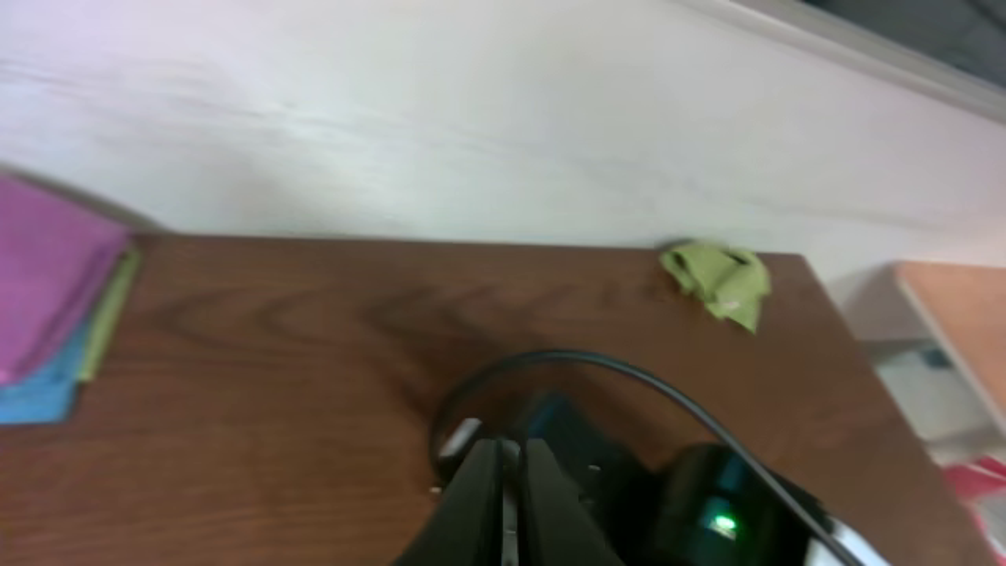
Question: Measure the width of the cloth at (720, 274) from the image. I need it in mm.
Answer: 99 mm

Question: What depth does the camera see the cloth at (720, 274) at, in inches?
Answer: 31.6 in

